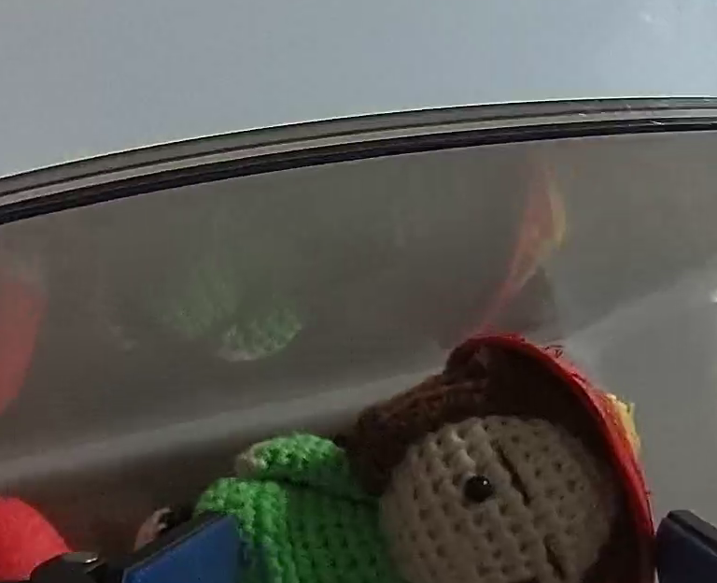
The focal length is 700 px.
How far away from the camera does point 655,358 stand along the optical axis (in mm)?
269

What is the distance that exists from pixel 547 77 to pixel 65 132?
0.677 feet

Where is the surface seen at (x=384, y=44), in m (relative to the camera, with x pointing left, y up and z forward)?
(-0.009, 0.106, 0.287)

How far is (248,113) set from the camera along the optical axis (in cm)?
26.7

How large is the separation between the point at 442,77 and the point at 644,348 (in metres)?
0.14

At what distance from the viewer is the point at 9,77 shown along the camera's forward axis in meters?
0.26

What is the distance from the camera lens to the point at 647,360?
0.27m

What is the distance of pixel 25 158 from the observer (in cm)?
24.7

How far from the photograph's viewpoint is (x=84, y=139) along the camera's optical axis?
25.3cm

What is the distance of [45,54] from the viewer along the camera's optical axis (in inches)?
10.23

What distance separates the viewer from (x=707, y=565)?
4.04 inches

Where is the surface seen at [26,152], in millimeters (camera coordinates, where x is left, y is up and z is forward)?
(130, 55, 248)

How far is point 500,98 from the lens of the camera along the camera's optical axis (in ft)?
0.95

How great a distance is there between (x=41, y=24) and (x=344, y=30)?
0.13 metres

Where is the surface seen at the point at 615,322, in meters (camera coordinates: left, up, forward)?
(-0.103, -0.012, 0.269)
